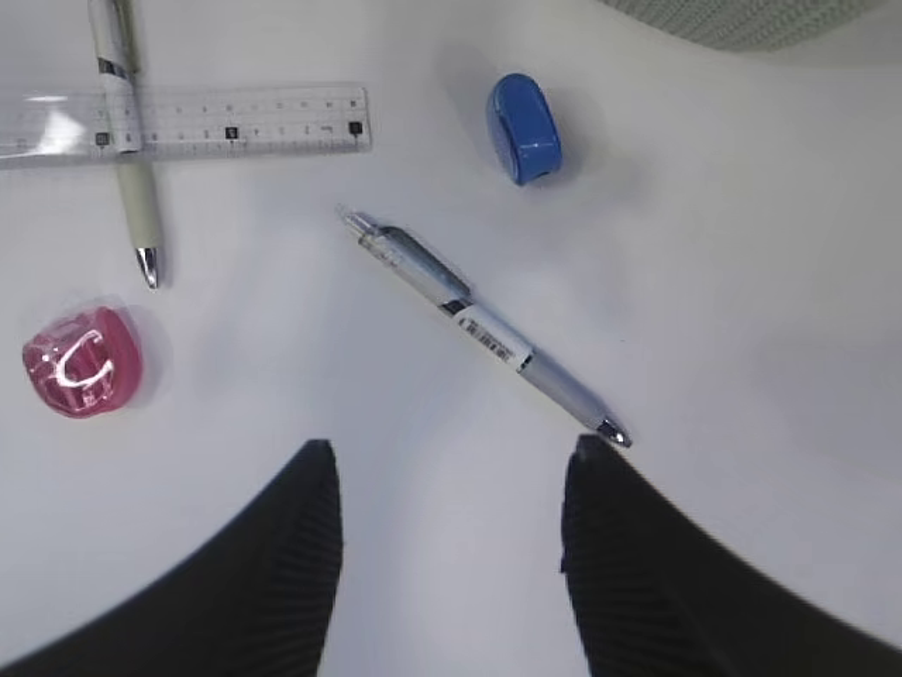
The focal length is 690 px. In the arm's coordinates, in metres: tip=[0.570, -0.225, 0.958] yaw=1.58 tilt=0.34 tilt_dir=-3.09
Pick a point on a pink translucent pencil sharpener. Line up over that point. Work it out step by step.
Pink translucent pencil sharpener: at (82, 363)
Spot straight below the gripper: (445, 336)
Error right in the picture: about -0.141 m
Error up in the picture: about -0.008 m
Picture right, in the arm's axes = (cos(yaw), sin(yaw)) = (cos(1.58), sin(1.58)) = (-0.009, 1.000)
Picture up, in the arm's axes = (-sin(yaw), cos(yaw)) = (-1.000, -0.009)
Move = error right * picture right + error up * picture up = -0.141 * (-0.009, 1.000) + (-0.008) * (-1.000, -0.009) = (0.009, -0.141) m
New position = tip + move = (0.570, -0.225) + (0.009, -0.141) = (0.579, -0.366) m
Distance to move = sqrt(0.009^2 + (-0.141)^2) = 0.141 m
Lined up to begin with (within 0.02 m)? 0.141 >= 0.02, so no
